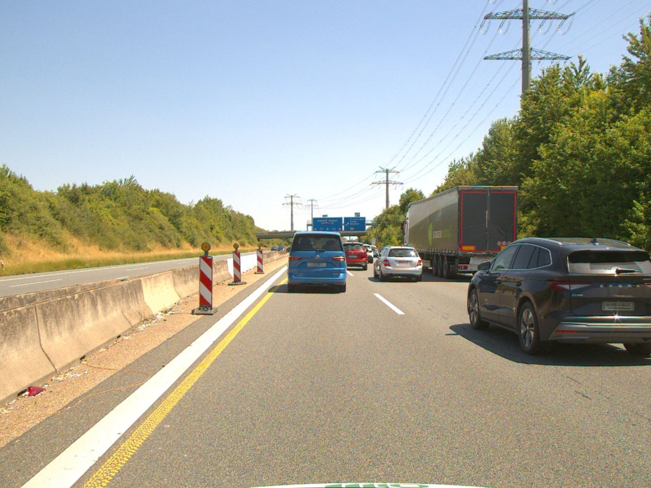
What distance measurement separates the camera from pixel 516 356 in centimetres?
891

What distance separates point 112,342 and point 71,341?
5.05ft

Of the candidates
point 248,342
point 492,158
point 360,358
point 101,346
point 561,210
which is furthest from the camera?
point 492,158

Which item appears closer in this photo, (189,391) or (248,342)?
(189,391)

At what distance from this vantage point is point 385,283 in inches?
1006

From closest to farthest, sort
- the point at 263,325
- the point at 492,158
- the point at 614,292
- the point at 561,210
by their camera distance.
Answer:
1. the point at 614,292
2. the point at 263,325
3. the point at 561,210
4. the point at 492,158

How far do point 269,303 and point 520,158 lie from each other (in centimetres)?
4344

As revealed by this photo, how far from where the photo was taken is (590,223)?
35.0 m

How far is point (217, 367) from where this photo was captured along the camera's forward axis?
812cm

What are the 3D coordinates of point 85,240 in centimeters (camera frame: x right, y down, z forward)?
(-2770, -35, 7657)

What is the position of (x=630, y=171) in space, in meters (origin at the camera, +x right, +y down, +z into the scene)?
(15.39, -3.51, 32.82)

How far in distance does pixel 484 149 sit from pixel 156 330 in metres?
69.0

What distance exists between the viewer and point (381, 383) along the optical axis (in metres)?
7.23

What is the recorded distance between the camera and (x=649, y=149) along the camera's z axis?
32107 millimetres

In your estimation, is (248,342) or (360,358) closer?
(360,358)

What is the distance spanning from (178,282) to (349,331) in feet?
25.8

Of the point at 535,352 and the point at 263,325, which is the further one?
the point at 263,325

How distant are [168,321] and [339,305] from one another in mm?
4791

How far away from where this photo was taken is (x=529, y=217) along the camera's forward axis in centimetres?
4480

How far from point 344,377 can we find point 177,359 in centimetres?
240

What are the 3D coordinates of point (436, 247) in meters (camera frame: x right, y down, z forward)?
(5.50, 0.14, 32.31)

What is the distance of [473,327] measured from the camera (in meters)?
12.0

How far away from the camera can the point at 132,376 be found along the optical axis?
24.4ft
